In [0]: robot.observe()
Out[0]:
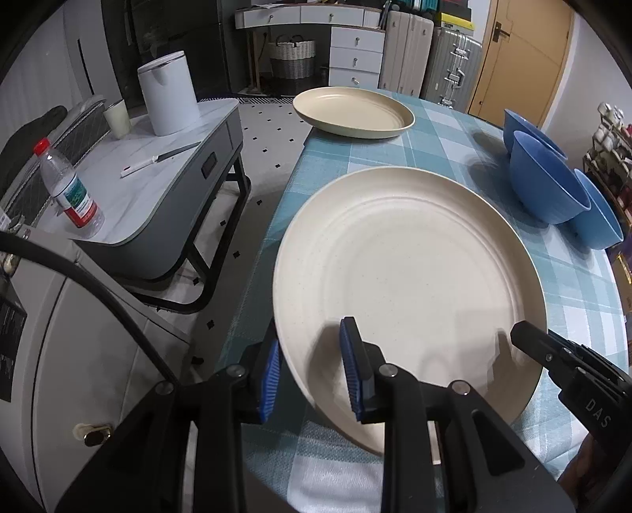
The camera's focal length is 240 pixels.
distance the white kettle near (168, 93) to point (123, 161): 8.3 in
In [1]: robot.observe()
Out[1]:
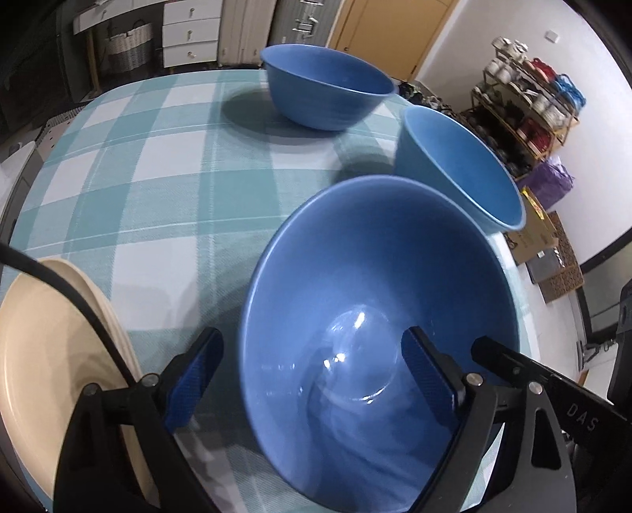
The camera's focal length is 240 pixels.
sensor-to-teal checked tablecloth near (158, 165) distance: 7.8 in
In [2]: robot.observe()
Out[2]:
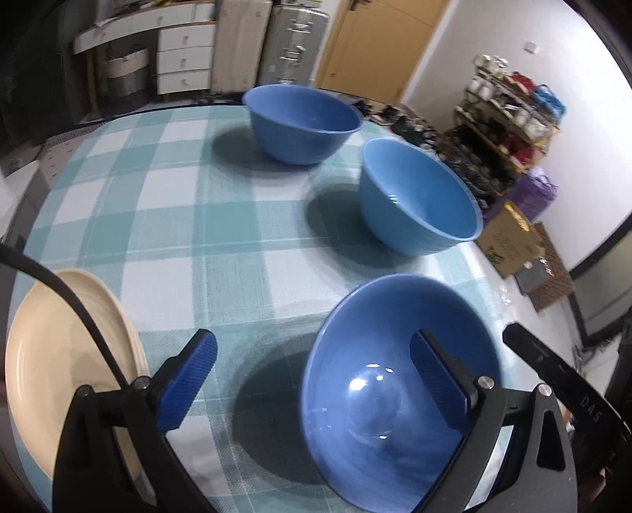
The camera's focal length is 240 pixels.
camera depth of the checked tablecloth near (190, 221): 9.4 in
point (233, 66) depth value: 41.9 in
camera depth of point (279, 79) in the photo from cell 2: 48.1 in
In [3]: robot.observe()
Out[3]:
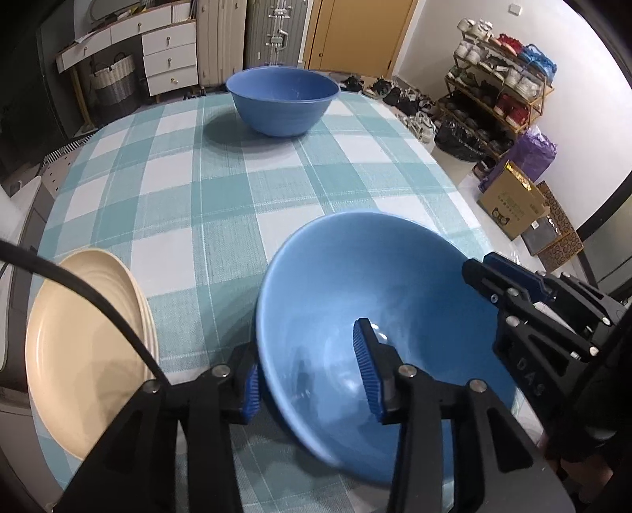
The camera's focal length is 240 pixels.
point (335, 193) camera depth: 11.6 in
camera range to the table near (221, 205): 10.2 in
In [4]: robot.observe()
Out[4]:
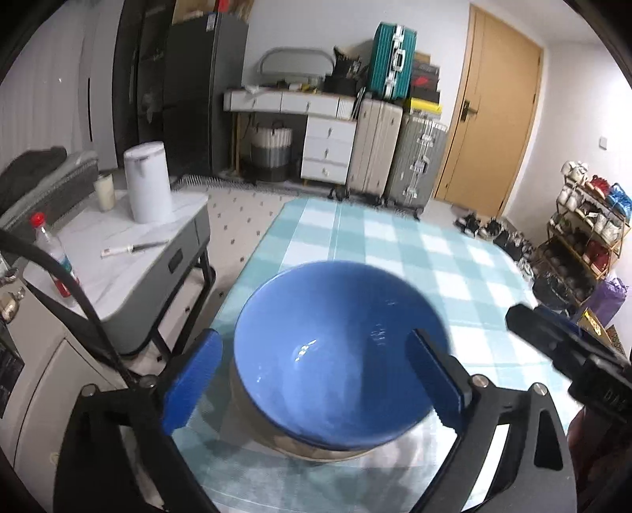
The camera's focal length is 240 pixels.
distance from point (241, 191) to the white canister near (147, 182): 44.3 in
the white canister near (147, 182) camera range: 21.2 in
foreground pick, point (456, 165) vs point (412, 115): point (412, 115)
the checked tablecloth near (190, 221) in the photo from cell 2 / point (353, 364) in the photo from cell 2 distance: 8.5 in
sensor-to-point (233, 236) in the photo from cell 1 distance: 7.3 in
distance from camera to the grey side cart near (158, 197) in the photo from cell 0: 14.3 in
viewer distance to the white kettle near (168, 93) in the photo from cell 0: 16.1 in
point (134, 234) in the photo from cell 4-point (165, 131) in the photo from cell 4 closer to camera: point (134, 234) in the photo from cell 4
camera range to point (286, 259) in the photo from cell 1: 4.1 in
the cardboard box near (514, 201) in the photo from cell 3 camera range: 35.1 in
